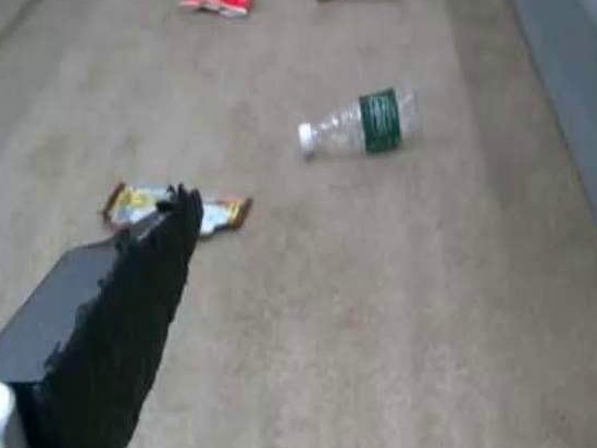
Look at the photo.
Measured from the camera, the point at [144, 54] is 110.0 centimeters away.
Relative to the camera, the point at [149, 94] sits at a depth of 99.8 centimeters.
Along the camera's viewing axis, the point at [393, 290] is 62.1 centimeters out.
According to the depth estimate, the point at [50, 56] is 115.9 centimeters from the camera.
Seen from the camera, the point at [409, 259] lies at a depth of 64.5 centimeters.
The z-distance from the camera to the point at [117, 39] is 116.0 centimeters.
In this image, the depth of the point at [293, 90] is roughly 92.9 centimeters.
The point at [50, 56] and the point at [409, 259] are 87.1 centimeters apart.
